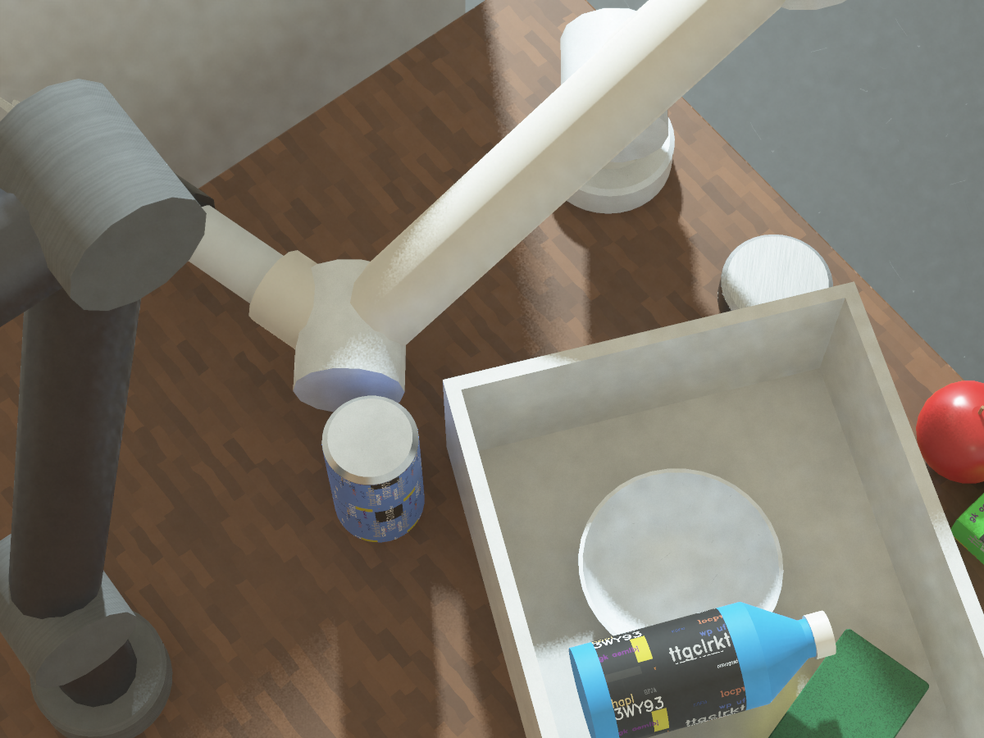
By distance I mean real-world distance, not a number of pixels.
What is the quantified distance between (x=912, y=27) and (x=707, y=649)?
1499mm

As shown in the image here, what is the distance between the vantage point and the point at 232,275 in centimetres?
137.8

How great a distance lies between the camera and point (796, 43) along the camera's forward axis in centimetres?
251.3

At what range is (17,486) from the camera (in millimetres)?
1048

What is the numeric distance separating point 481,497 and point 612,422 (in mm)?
185

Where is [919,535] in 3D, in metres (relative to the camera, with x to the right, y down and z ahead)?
(0.292, 0.114, 1.299)

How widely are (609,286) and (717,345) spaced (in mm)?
148

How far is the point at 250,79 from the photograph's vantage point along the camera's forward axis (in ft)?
5.566

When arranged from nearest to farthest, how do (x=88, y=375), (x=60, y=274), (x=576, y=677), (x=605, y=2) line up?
(x=60, y=274) → (x=88, y=375) → (x=576, y=677) → (x=605, y=2)

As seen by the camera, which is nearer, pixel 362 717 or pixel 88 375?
pixel 88 375

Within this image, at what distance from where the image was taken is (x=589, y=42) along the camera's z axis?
1407 millimetres

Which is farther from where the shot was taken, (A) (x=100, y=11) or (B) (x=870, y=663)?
(A) (x=100, y=11)

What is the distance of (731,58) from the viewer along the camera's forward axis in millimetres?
2503

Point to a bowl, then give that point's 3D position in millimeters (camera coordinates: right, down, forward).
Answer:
[676,550], at (134, 132, 1378)

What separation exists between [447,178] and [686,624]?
450 mm

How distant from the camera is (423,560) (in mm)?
1382

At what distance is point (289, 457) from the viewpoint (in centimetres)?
141.6

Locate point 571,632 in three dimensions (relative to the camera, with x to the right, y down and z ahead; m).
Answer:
(0.056, 0.188, 1.356)
